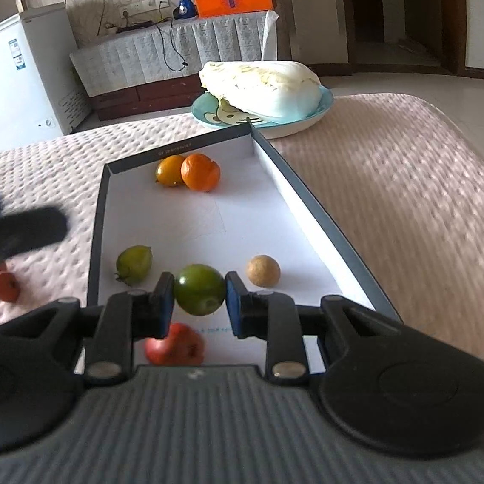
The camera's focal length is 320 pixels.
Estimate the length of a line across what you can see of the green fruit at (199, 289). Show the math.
Actual size ≈ 2.3 cm
Opposite edges: (199, 263), (199, 315)
Size in pixels = 315 − 263 = 52 px
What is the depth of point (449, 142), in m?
0.304
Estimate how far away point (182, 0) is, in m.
1.619
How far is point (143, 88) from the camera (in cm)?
177.0
